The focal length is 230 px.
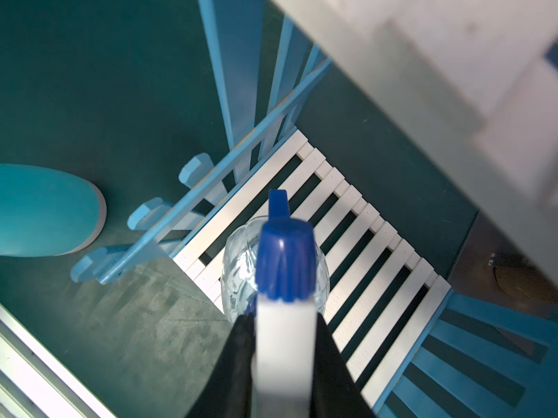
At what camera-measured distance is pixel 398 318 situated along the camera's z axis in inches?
11.95

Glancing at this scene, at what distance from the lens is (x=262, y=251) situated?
0.067 m

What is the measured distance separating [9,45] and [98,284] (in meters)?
0.303

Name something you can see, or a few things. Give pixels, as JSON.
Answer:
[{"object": "white-and-blue nozzle", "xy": [285, 260]}]

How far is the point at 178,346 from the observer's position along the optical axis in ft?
0.880

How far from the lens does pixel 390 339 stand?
12.05 inches

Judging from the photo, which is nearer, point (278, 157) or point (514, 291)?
point (278, 157)

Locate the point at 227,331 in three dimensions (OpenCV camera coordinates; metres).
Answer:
(-0.061, 0.135, 0.279)

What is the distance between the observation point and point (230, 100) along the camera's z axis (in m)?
0.117

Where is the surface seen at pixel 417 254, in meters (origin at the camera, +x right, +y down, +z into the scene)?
(0.183, 0.056, 0.319)

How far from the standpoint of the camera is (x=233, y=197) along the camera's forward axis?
11.27 inches

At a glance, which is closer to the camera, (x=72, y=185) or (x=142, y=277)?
(x=72, y=185)

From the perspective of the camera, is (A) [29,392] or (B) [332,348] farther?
(A) [29,392]

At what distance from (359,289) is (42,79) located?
18.48 inches

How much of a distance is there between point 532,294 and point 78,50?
0.664 metres

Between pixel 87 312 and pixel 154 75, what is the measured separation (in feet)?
0.927

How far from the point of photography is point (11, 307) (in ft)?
0.811

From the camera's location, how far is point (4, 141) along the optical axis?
26.4 centimetres
